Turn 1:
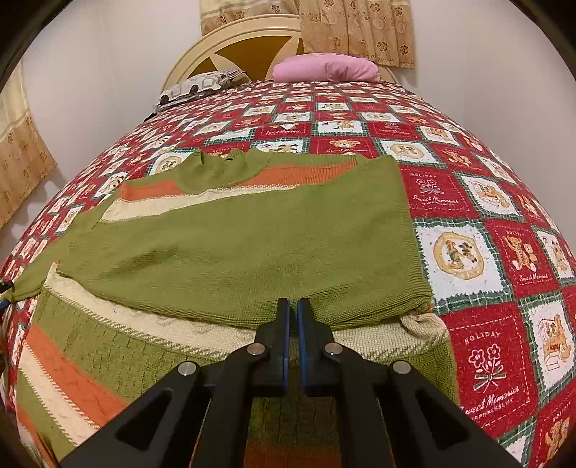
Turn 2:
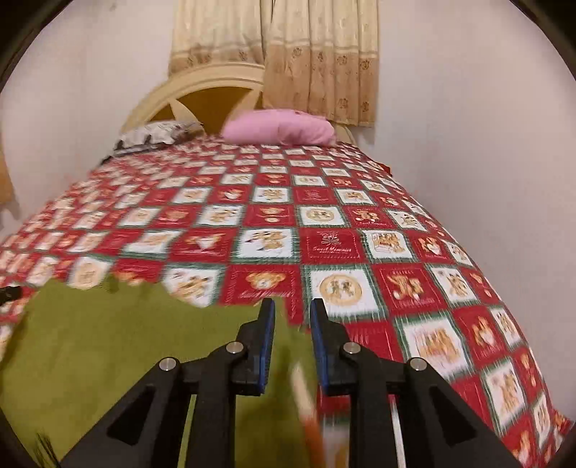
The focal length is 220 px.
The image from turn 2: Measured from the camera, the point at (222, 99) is 1137 mm away.
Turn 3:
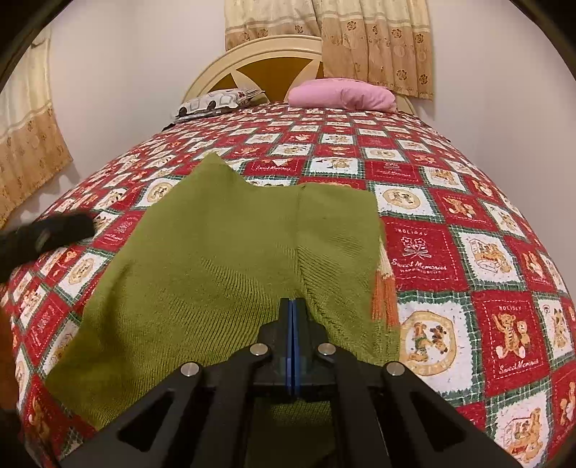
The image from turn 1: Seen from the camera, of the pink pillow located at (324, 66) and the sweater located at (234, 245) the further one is the pink pillow.
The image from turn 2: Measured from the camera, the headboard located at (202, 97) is 1112 mm away.
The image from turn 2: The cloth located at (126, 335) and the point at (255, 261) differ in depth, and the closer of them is the cloth located at (126, 335).
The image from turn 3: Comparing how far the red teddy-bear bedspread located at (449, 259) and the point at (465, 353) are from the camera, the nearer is the point at (465, 353).
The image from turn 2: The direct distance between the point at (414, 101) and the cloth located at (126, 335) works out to 1913 mm.
